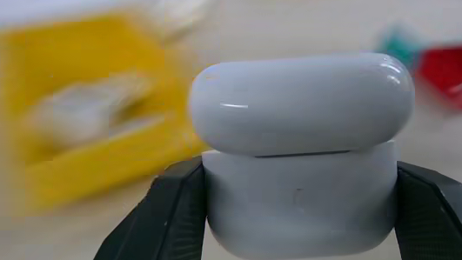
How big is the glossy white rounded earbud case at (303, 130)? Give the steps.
Actual size ≈ 4.9 cm
Endpoints: (298, 58), (312, 256)
Size in the image = √((312 − 298)² + (256 − 58)²) = 198 px
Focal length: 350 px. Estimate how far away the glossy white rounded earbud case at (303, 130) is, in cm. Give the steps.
Depth = focal length × actual size / size in the image = 350 × 4.9 / 198 = 8.7 cm
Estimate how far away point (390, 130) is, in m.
0.080
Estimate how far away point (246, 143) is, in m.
0.080
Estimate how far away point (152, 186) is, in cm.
7.7
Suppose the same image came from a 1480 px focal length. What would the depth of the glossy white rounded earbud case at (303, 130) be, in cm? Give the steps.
Depth = focal length × actual size / size in the image = 1480 × 4.9 / 198 = 36.6 cm
